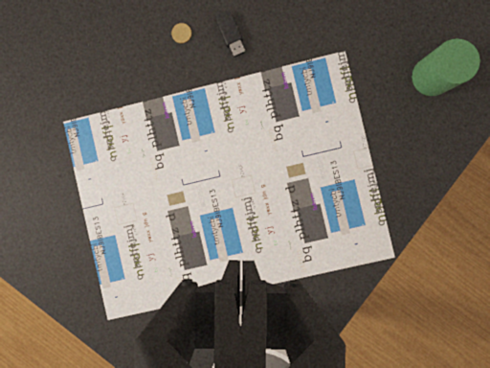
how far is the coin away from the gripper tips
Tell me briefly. Approximately 25.1 cm.
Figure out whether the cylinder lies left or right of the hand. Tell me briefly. Right!
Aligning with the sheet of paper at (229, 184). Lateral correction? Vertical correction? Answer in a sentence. Move 1.3 cm left and 4.9 cm up to align with the sheet of paper.
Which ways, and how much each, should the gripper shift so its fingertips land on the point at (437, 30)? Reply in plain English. 19.3 cm right, 20.0 cm up and 12.4 cm forward, relative to the hand.
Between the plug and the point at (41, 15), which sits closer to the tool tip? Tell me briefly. closer: the plug
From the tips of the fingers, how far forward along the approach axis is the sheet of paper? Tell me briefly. 13.0 cm forward.
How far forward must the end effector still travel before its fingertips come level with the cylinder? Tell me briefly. I'd say 9.0 cm.
